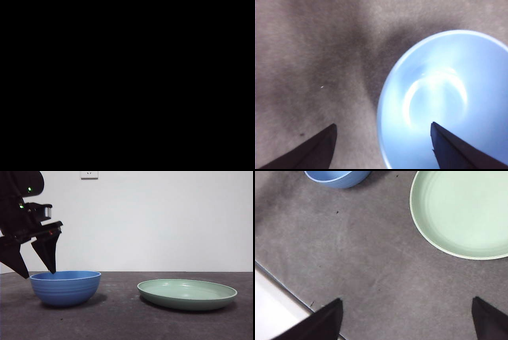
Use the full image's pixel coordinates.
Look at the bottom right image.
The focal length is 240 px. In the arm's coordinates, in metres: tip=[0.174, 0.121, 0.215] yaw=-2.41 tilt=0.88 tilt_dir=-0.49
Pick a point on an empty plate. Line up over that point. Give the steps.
Empty plate: pixel (489, 190)
Where the gripper would land: (470, 339)
Error right in the picture ≈ 0.048 m
Error up in the picture ≈ 0.193 m
Picture right, in the arm's axes = (cos(yaw), sin(yaw)) = (cos(-2.41), sin(-2.41)) = (-0.744, -0.668)
Picture up, in the arm's axes = (-sin(yaw), cos(yaw)) = (0.668, -0.744)
Move = error right * picture right + error up * picture up = 0.048 * (-0.744, -0.668) + 0.193 * (0.668, -0.744) = (0.093, -0.176) m
Goal = tip + move = (0.174, 0.121) + (0.093, -0.176) = (0.267, -0.055) m
Length of the move = sqrt(0.093^2 + (-0.176)^2) = 0.199 m
Lined up before the move (within 0.02 m)? 0.199 >= 0.02, so no
